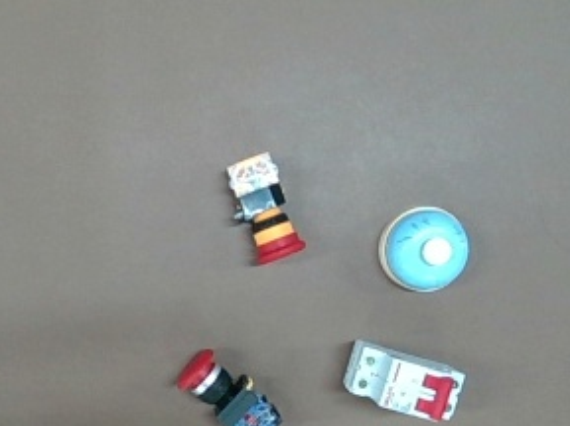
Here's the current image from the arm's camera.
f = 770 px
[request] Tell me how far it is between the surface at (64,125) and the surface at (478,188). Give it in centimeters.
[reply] 31.7 cm
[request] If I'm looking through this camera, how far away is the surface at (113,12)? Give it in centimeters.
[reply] 57.8 cm
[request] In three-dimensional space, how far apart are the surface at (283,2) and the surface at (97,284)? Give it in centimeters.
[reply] 25.3 cm
